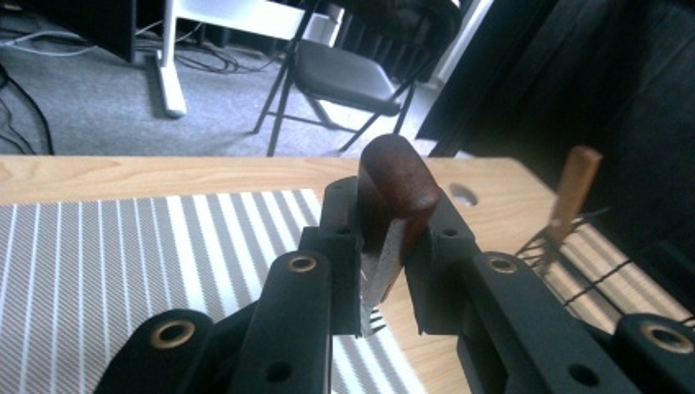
Q1. How much is the distance from the spot at pixel column 335, row 151 to the striped mat near column 123, row 253?
A1. 1380 millimetres

Q2. Which is nearer to the camera, would you say: the spot at pixel column 102, row 89 or the striped mat near column 123, row 253?
A2. the striped mat near column 123, row 253

Q3. camera to the spot at pixel column 335, row 151 distance pls
A3. 1621 millimetres

Q4. Between the spot at pixel column 553, row 201 and the spot at pixel column 200, row 135, what's closest to the camera?
A4. the spot at pixel column 553, row 201

